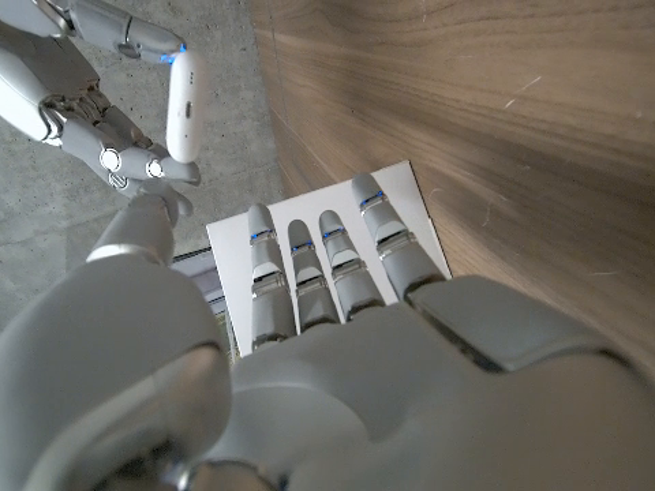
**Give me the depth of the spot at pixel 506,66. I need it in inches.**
7.3 inches

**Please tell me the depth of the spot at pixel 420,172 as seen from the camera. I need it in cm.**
28.7 centimetres

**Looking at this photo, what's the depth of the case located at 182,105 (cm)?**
18.0 centimetres

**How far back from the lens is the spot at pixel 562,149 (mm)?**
173 millimetres

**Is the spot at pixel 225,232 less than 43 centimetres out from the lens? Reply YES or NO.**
YES

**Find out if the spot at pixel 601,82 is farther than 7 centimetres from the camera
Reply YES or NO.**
YES

